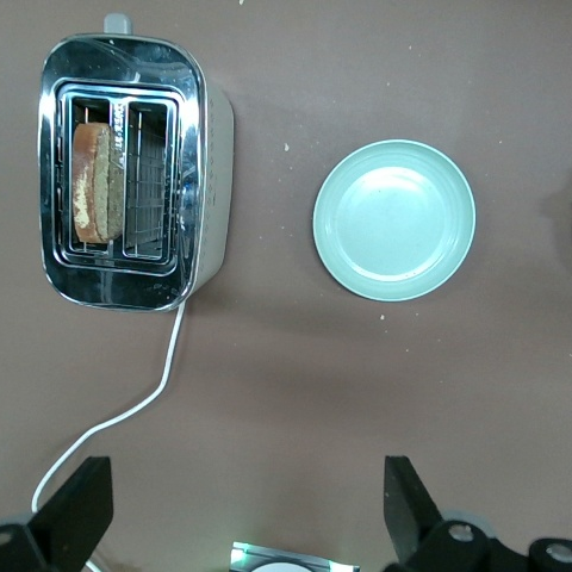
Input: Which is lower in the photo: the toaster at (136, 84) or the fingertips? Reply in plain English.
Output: The fingertips are lower in the photo.
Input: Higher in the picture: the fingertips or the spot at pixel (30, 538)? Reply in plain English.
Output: In the picture, the fingertips appear higher than the spot at pixel (30, 538).
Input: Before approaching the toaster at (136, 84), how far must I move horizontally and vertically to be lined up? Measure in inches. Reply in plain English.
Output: I'd say 4.5 inches left and 8.7 inches up.
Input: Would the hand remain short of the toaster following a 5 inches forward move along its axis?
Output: Yes.
